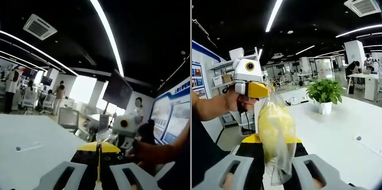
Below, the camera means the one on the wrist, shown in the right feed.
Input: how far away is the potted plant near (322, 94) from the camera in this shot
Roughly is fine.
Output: 0.7 m
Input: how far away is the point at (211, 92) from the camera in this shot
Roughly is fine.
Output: 1.7 m
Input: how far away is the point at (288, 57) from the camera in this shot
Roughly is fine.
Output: 5.7 m
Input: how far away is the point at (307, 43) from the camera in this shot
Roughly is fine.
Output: 4.3 m
